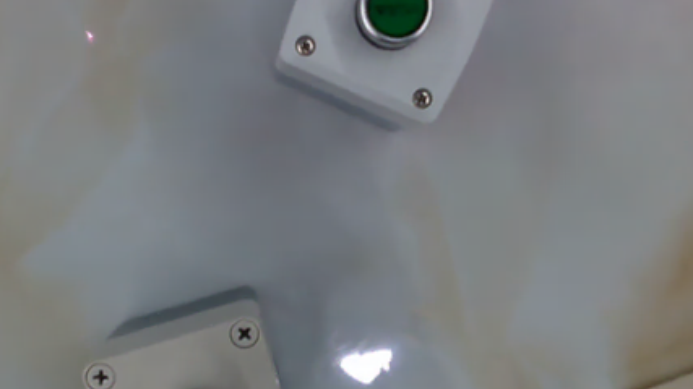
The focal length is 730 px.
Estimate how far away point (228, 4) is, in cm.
36.7
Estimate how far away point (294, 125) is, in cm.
37.5
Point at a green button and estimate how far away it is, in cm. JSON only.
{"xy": [396, 0], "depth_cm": 28.6}
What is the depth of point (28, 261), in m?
0.375
